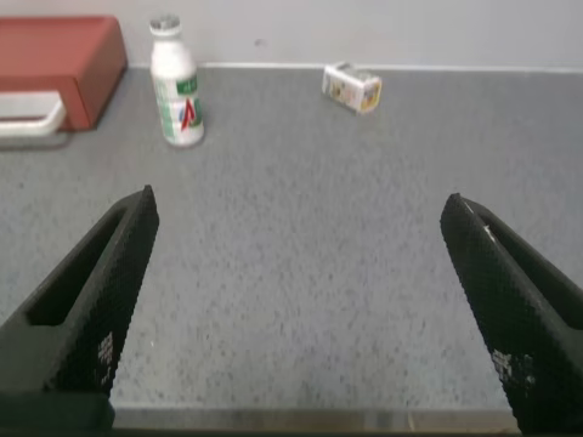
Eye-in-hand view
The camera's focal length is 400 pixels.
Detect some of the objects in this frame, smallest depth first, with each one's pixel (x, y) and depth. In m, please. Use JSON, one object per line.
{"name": "white plastic bottle", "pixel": [173, 67], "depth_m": 0.422}
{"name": "small white box", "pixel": [360, 90], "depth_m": 0.534}

